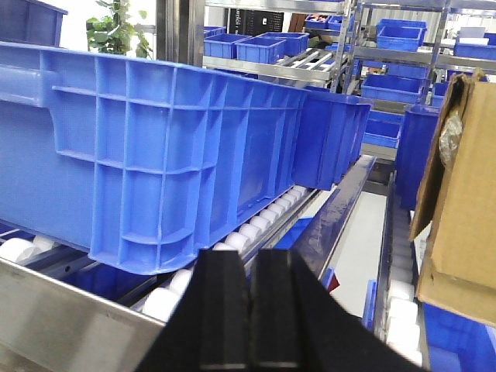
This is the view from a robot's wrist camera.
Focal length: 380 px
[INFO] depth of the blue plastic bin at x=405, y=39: 248.0 centimetres.
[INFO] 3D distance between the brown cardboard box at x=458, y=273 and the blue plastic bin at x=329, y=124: 37.5 centimetres.
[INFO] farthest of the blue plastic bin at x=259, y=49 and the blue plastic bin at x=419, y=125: The blue plastic bin at x=259, y=49.
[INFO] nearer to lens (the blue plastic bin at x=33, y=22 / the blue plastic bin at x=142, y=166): The blue plastic bin at x=142, y=166.
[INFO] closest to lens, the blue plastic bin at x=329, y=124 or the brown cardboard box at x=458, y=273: The brown cardboard box.
